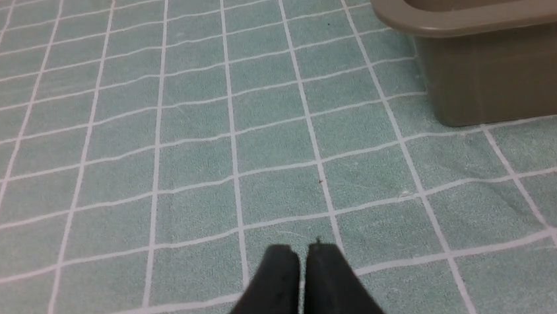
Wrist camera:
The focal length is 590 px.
Estimate depth: the bin at 523,6. In inches, please. 10.0 inches.
Compute the depth of pixel 183,55 in camera coordinates. In inches, please. About 17.4 inches.
What is the distance between the camera and pixel 271,216, in inches? Estimated at 12.3 inches.
distance from camera to pixel 327,308, in inches? It's roughly 3.5 inches from the lens.
